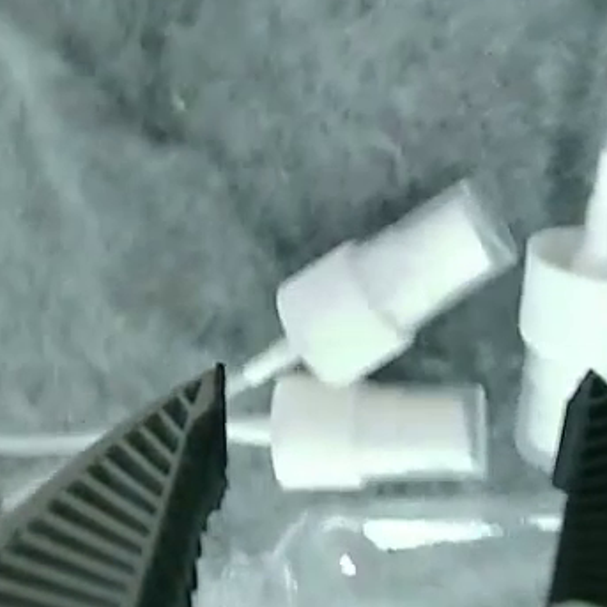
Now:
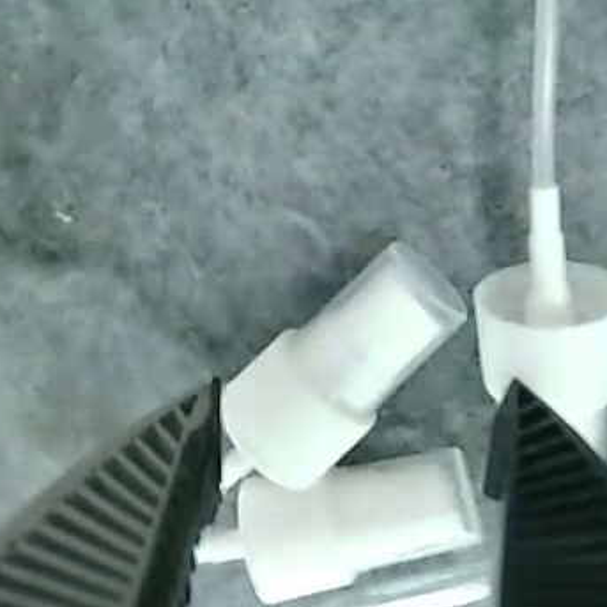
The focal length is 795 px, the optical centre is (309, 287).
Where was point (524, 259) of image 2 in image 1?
[582, 220]
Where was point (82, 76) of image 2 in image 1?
out of view
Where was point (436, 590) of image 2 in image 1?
[434, 519]
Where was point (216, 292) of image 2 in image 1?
[297, 197]
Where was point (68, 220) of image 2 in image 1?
[181, 106]
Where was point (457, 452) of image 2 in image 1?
[480, 390]
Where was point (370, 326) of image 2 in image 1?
[428, 246]
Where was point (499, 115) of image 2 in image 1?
[589, 83]
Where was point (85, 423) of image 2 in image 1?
[156, 294]
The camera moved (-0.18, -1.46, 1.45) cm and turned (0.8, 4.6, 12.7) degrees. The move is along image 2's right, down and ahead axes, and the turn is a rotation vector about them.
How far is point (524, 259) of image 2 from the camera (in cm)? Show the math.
In image 1: (582, 220)
Lens distortion: small
With the camera's turn undone = (582, 220) rotated by (-0.8, -4.6, -12.7) degrees = (493, 182)
Disparity in y = 182 − 259 = -77 px
Pixels from centre = 182 − 287 = -105 px
Depth = (focal length × move down − pixels from centre × move ahead) / disparity = (795 × (-1.46) − (-105) × 1.45) / (-77) = (-1160.7 − (-152.25)) / (-77) = -1008.45 / (-77) = 13.1 cm
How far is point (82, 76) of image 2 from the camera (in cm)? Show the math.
In image 1: out of view, so can't triangulate
Depth ≈ 13.6 cm
